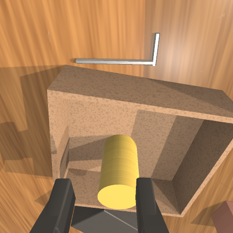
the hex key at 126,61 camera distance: 0.145 m
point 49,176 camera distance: 0.235 m
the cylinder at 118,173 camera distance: 0.149 m
